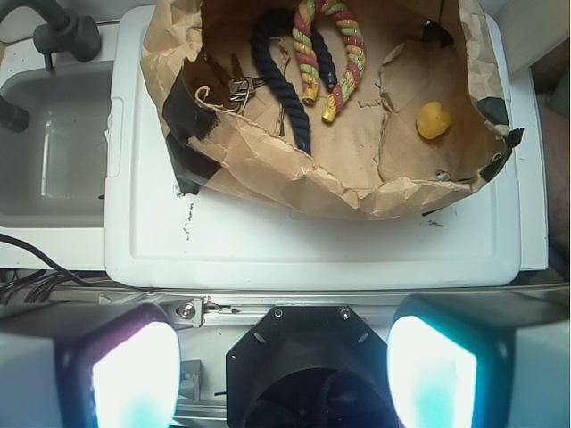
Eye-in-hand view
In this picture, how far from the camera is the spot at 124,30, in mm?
295
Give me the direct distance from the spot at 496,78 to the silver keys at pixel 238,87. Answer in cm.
21.0
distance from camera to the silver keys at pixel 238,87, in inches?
11.2
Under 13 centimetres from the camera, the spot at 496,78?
No
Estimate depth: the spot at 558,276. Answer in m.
0.276
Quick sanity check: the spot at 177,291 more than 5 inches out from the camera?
Yes
